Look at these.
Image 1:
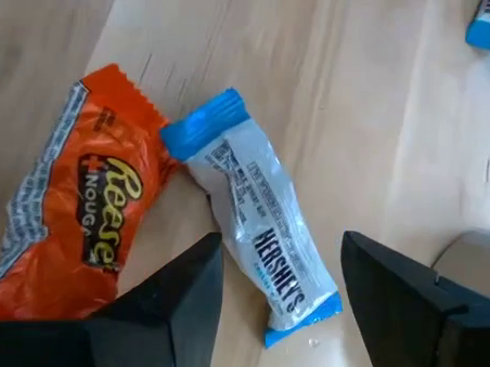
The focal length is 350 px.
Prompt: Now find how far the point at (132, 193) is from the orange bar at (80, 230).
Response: Approx. 1.5 cm

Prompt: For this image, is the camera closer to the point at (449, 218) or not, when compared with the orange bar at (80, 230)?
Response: No

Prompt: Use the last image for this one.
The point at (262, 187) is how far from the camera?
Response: Approx. 11.6 cm

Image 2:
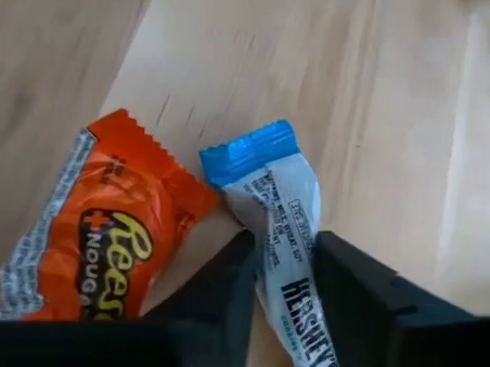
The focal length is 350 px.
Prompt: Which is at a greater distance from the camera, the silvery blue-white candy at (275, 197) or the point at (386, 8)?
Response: The point at (386, 8)

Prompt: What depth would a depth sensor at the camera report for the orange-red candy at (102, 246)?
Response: Approx. 7.5 cm

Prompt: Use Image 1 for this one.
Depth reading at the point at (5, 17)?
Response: Approx. 9.9 cm

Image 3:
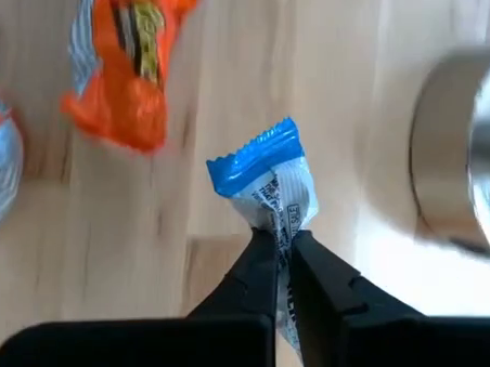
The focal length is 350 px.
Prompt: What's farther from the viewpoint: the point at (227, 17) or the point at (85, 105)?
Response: The point at (227, 17)

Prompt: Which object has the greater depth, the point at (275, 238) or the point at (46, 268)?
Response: The point at (46, 268)

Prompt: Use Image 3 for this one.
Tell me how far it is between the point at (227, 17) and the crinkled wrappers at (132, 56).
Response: Approx. 5.3 cm

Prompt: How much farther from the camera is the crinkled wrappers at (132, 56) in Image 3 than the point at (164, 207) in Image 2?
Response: 2.5 cm

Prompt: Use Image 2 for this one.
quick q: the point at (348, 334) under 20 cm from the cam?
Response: Yes

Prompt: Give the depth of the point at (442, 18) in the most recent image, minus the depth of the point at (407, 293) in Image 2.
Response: 13.4 cm

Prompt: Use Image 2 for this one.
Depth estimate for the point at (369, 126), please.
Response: Approx. 13.1 cm

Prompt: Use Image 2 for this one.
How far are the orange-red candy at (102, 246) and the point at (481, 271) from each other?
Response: Approx. 14.7 cm

